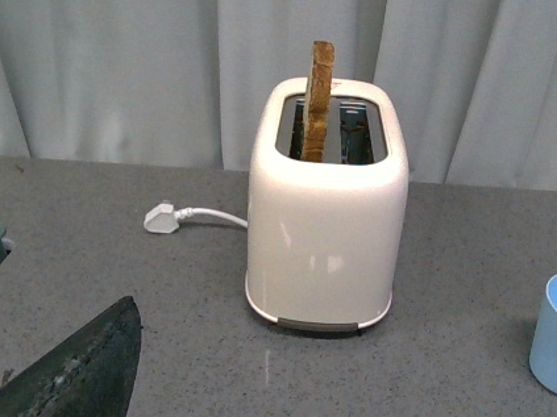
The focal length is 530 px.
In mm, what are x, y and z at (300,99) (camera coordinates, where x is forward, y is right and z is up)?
(511, 22, 105)

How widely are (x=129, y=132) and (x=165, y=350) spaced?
0.370 metres

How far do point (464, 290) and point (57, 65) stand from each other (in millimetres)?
566

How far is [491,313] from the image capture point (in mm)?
496

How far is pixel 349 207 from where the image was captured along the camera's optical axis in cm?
39.3

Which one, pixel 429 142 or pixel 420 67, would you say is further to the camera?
pixel 429 142

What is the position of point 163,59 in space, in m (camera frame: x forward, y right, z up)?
(0.664, -0.141, 0.184)

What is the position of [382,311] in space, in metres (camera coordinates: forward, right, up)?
(0.467, 0.094, -0.093)

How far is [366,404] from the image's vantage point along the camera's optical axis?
40.8cm

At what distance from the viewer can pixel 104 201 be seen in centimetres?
65.4

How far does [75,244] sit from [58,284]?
68 millimetres

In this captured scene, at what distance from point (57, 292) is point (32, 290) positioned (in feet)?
0.085

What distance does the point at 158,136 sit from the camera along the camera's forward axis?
28.50 inches

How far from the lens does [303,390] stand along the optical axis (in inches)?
16.53

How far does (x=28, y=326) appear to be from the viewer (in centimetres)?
47.6

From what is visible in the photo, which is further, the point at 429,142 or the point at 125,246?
the point at 429,142

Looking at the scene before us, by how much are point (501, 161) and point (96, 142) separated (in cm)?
54.8

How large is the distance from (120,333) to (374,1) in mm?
606

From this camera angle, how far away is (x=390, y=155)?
1.351ft

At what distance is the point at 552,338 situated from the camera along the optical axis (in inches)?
15.60

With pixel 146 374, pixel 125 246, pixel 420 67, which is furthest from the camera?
pixel 420 67

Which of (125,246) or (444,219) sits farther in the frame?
(444,219)

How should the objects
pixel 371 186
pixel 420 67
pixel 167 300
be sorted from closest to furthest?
1. pixel 371 186
2. pixel 167 300
3. pixel 420 67
